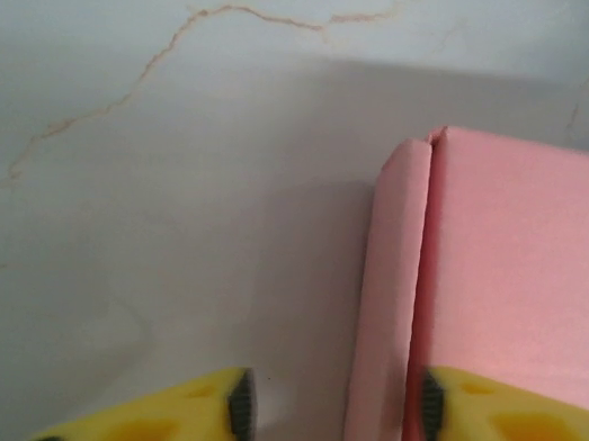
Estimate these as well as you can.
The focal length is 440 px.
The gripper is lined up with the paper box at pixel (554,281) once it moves 55 mm right and 11 mm up.
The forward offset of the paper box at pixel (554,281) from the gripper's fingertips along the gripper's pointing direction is 25 mm.
